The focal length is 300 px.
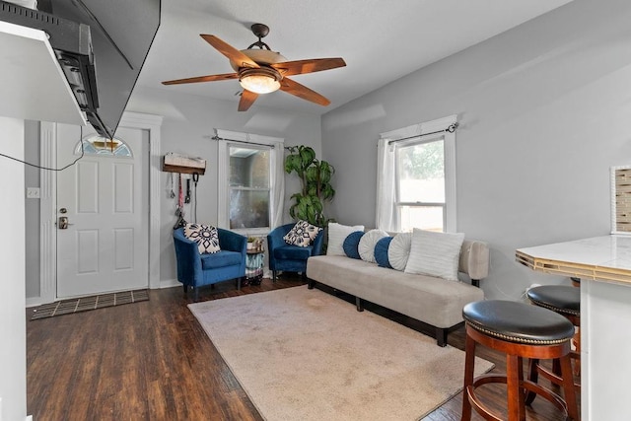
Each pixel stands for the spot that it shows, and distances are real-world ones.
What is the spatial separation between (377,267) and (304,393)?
1716 mm

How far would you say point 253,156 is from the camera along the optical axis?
4.86m

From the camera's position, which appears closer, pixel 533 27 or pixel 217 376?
pixel 217 376

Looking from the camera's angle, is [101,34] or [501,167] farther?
[501,167]

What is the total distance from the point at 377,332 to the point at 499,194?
1.71m

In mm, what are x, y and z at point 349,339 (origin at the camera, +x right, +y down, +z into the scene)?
(279, 1058, 2479)

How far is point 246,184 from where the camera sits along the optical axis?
15.8ft

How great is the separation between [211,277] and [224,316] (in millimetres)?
747

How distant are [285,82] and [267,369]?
89.9 inches

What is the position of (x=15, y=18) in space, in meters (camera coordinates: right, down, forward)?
(-0.57, -0.36, 0.57)

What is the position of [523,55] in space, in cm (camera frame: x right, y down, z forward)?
(181, -135, 264)

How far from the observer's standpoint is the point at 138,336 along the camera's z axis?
255cm

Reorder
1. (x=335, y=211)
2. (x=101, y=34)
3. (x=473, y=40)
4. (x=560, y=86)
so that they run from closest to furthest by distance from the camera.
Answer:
(x=101, y=34) < (x=560, y=86) < (x=473, y=40) < (x=335, y=211)

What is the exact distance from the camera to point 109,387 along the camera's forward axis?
184cm

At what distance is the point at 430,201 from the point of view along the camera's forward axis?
3568 mm

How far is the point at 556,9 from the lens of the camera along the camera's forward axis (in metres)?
2.44

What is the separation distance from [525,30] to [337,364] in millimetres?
3163

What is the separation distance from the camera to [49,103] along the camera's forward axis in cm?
87

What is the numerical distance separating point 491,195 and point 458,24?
1572mm

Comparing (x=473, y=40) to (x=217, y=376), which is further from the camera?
(x=473, y=40)

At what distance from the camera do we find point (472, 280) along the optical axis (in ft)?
9.21

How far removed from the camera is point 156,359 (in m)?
2.18

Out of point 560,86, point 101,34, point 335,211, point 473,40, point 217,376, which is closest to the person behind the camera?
point 101,34
